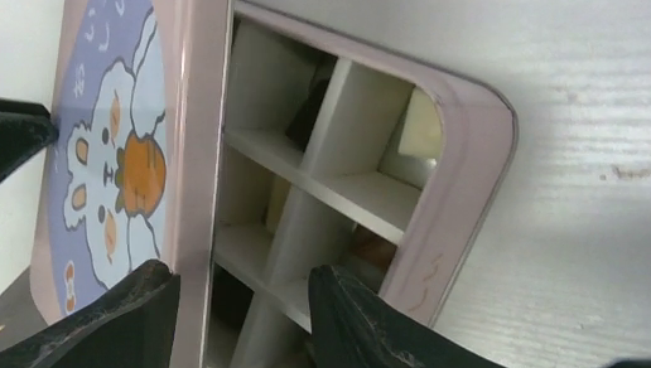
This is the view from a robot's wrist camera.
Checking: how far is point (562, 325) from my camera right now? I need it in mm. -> 193 mm
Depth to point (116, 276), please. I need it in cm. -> 19.2 cm
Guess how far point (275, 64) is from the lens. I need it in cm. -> 21.2 cm
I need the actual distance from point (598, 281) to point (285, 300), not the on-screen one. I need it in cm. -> 10.2 cm
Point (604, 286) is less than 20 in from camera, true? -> Yep
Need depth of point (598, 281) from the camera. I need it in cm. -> 18.6 cm
